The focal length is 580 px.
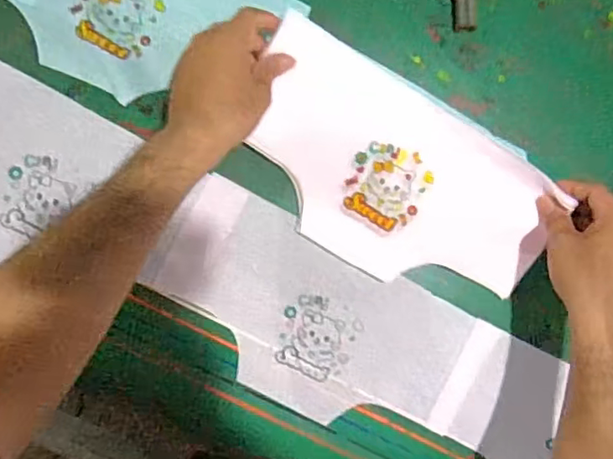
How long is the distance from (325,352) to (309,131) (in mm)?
217

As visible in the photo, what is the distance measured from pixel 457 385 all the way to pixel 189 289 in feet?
0.933

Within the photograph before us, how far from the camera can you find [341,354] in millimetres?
578

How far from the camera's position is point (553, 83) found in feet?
1.860

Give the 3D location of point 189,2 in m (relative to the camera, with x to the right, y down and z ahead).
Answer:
(-0.107, -0.214, 0.559)

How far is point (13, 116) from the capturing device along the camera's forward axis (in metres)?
0.562

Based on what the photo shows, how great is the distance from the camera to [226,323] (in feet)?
1.883

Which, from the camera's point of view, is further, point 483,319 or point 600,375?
point 483,319

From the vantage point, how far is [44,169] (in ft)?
1.865

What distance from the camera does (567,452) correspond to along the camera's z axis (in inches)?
17.06

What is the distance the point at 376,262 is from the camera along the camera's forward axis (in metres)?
0.570

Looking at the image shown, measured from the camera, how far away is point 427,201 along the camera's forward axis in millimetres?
556

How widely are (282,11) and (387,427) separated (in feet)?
1.388

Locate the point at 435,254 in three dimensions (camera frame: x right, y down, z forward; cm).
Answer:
(13.0, 2.5, 56.9)

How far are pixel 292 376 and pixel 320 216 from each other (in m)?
0.161

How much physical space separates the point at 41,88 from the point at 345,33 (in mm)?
291

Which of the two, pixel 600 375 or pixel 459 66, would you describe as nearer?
pixel 600 375

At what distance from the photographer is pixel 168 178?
45.3cm

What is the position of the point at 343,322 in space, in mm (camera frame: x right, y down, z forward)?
(39, 93, 577)

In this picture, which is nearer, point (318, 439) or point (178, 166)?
point (178, 166)

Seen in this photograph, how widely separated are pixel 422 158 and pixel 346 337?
19.2cm
